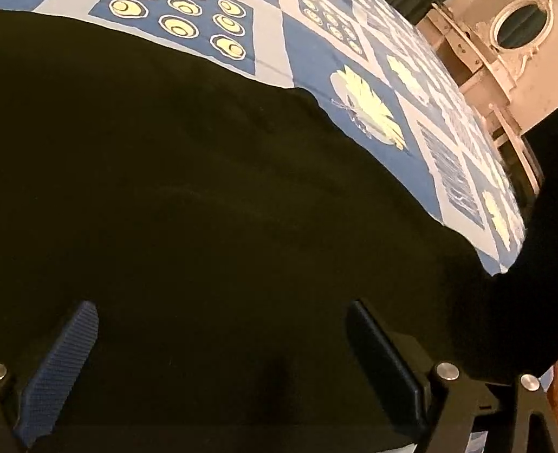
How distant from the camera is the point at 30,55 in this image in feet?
0.413

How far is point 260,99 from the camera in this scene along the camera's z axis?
21.0 cm

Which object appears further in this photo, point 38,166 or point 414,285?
point 414,285

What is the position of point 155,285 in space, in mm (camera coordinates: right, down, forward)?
(-49, 24, 126)

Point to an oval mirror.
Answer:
[518,23]

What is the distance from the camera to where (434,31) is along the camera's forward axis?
2.384 metres

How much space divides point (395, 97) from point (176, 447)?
523 mm

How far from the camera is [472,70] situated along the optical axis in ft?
6.475

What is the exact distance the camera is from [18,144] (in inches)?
4.41

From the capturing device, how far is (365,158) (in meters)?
0.253

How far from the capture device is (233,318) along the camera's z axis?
0.138m

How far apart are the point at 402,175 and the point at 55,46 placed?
0.334m

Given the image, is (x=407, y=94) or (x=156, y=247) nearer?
(x=156, y=247)

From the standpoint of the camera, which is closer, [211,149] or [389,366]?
[389,366]

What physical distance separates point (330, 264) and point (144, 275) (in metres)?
0.103

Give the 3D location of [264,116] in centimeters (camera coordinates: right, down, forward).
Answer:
(-0.8, -7.1, 20.7)

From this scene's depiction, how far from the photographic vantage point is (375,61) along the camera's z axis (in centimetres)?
52.1

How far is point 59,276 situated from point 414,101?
600mm
